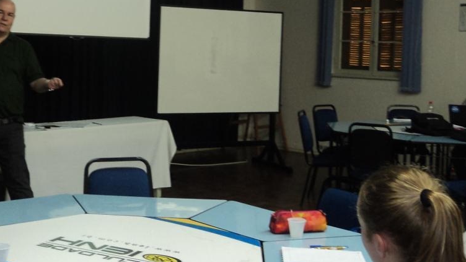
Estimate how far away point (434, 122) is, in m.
5.168
